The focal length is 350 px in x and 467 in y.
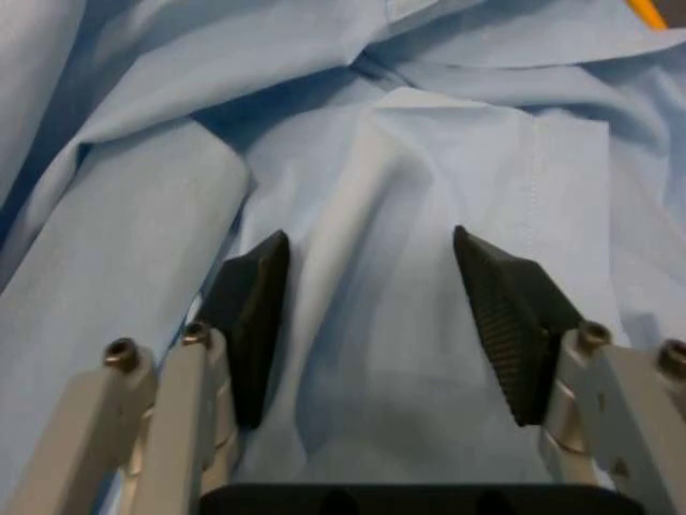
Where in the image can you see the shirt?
[450, 140]

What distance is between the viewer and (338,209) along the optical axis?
14.8 cm

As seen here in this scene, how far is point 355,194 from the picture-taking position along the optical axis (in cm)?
14.9

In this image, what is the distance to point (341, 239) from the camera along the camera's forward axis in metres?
0.146

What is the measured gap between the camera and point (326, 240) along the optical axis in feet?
0.479
